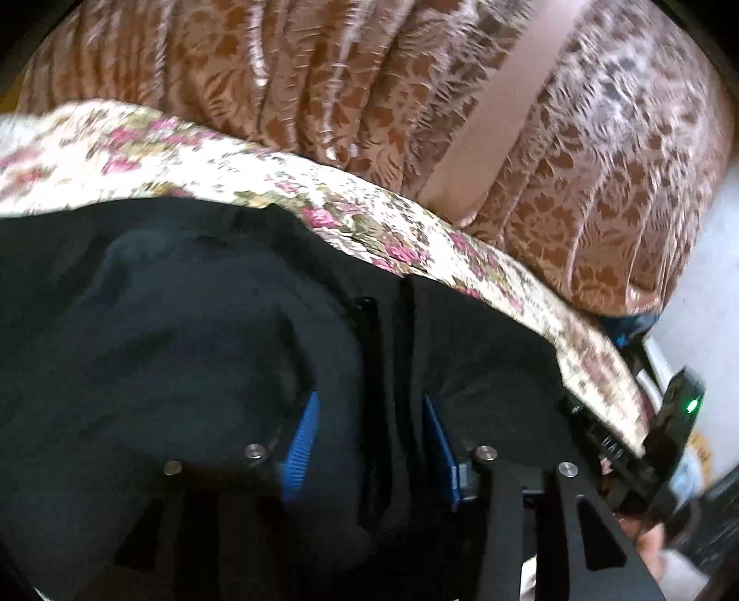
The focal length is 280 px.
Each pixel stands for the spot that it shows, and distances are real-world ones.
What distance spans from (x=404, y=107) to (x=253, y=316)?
0.445 meters

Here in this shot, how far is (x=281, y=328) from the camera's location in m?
0.139

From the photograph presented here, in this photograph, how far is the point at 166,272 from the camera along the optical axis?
123mm

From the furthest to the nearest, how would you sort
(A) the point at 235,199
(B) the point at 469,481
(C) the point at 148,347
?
(A) the point at 235,199, (C) the point at 148,347, (B) the point at 469,481

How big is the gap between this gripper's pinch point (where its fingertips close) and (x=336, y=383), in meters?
0.016

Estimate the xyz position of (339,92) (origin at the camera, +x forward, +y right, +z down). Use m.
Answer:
(0.367, -0.049, -0.394)

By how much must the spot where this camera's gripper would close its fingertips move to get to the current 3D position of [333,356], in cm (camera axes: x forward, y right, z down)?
(1.1, -1.7, -1.7)

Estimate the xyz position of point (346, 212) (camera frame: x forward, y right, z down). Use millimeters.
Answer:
(329, -26, -133)

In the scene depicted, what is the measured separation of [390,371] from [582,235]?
28.61 inches

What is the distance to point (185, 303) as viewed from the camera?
0.119m

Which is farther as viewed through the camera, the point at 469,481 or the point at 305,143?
the point at 305,143

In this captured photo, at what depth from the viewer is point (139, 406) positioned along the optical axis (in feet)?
0.265

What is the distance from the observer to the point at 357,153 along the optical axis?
1.579ft

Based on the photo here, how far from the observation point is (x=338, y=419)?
122 millimetres

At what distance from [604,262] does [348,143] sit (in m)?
0.672

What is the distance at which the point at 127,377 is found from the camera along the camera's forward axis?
8.5 cm

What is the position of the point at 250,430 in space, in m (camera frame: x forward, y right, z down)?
(0.102, -0.048, 0.044)

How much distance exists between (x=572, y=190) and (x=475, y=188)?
275mm

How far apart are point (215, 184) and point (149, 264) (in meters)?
0.164

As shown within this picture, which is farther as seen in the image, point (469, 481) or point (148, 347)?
point (148, 347)

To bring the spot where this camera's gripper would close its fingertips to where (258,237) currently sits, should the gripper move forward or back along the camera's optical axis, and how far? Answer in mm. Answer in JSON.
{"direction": "forward", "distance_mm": 45}

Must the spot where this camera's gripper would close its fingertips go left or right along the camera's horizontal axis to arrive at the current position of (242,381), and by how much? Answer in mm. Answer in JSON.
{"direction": "left", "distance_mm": 55}

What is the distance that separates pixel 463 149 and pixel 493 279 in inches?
9.59

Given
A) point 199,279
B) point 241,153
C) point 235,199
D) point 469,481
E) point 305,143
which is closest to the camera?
point 469,481

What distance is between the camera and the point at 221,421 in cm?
9.8

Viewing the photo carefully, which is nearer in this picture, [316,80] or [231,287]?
[231,287]

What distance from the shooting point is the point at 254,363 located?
0.123 m
